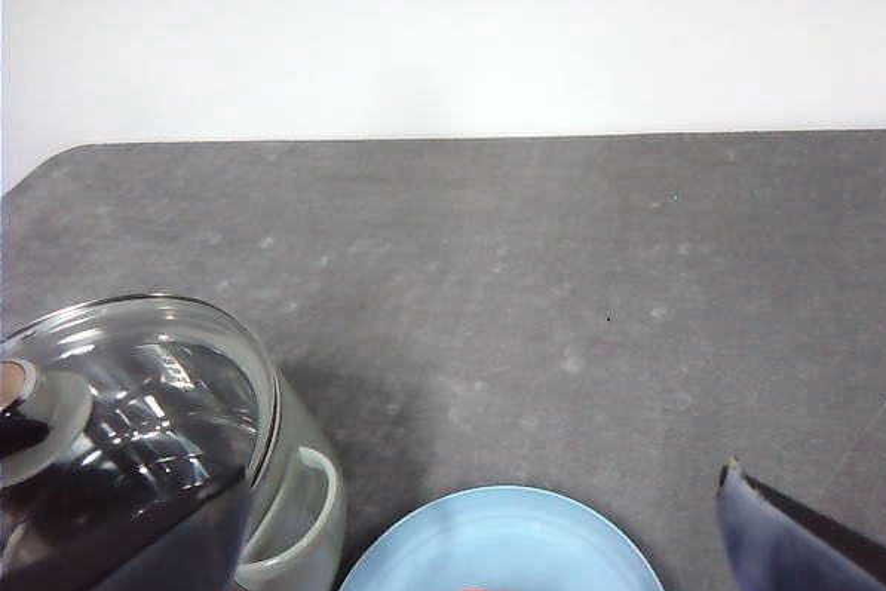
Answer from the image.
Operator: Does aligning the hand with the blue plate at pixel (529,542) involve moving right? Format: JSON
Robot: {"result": true}
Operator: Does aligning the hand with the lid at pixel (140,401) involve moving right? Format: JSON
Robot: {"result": false}
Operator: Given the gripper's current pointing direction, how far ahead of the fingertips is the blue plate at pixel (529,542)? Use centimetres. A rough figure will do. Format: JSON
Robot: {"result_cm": 24}
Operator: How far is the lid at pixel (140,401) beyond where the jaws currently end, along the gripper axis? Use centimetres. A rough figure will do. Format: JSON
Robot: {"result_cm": 29}
